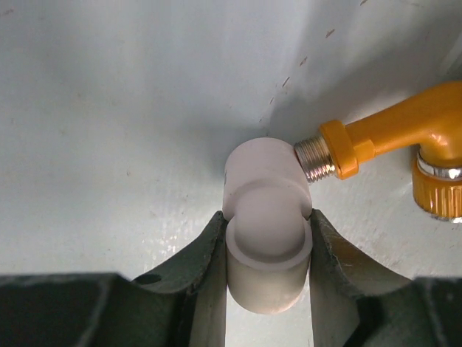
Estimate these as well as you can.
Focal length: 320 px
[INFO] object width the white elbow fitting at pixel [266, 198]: 30 millimetres
